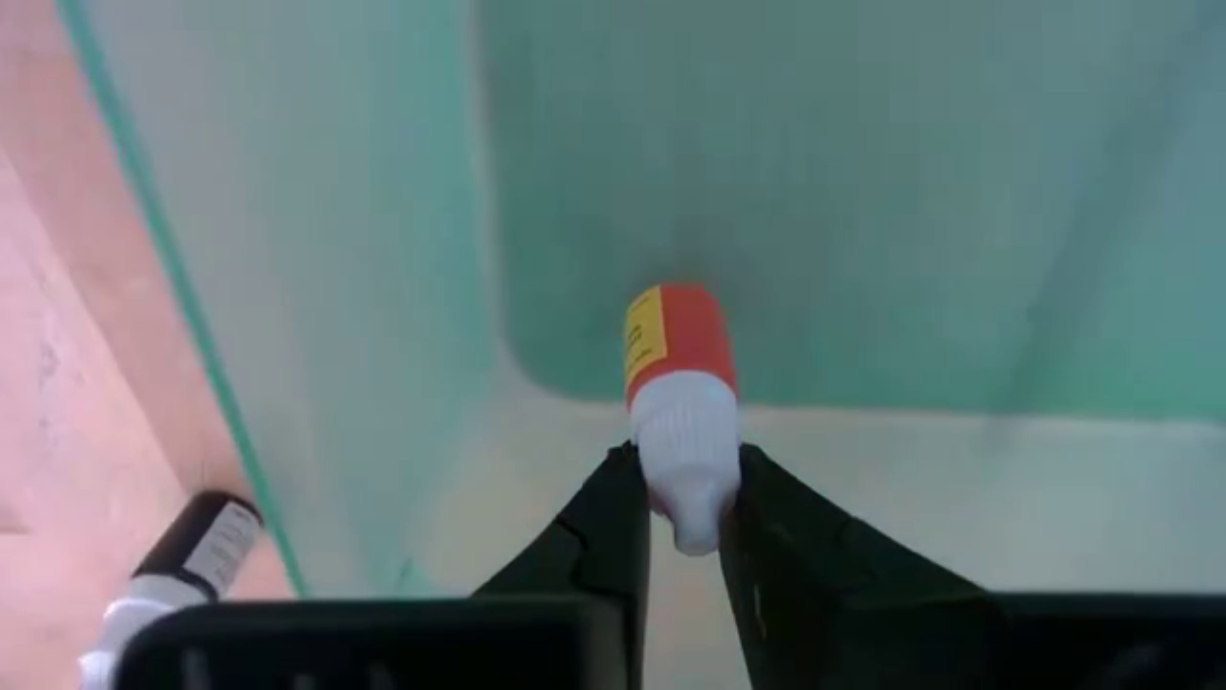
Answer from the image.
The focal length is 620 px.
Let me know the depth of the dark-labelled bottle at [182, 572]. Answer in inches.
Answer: About 5.5 in from the camera.
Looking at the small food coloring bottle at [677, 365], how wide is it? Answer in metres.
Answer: Just about 0.016 m.
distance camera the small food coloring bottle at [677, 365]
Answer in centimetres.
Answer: The small food coloring bottle at [677, 365] sits about 9.7 cm away.
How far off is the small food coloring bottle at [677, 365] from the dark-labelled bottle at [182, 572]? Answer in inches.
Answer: I'd say 5.0 in.
